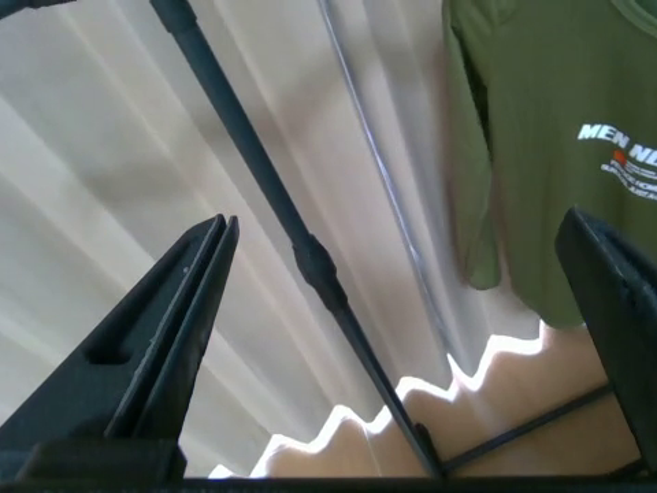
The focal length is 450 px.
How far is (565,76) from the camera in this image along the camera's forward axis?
44.5 centimetres

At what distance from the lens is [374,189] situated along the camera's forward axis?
0.74 metres

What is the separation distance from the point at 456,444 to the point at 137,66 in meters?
1.01

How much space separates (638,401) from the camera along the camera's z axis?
0.11 m

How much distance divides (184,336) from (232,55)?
578 millimetres

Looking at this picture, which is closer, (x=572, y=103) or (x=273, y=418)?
(x=572, y=103)

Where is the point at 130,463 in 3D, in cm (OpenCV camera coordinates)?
(-3.6, 3.9, 8.4)

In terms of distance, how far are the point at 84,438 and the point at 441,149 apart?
28.41 inches

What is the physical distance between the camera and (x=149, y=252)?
2.360 ft

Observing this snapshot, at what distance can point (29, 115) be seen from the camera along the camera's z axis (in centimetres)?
56.7

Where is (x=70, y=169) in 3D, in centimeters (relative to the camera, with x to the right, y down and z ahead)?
(-33.4, -10.1, 61.3)

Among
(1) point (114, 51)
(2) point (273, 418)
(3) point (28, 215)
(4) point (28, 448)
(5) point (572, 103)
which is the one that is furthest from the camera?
(2) point (273, 418)

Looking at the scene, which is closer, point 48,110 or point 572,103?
point 572,103

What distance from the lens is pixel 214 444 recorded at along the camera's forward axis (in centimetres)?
111.6

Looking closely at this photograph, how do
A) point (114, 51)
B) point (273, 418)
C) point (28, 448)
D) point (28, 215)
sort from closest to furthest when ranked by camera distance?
point (28, 448)
point (114, 51)
point (28, 215)
point (273, 418)

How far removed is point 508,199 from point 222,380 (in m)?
0.74

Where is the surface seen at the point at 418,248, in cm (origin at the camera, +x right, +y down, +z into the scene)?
(16.6, 0.3, 82.6)

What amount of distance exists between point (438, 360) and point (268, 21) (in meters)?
0.83

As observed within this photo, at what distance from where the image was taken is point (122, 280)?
786mm

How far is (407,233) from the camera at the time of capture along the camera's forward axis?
31.40 inches

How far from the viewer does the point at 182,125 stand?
2.038 feet

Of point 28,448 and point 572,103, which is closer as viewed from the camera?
point 28,448

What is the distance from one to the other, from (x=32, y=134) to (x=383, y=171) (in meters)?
0.47
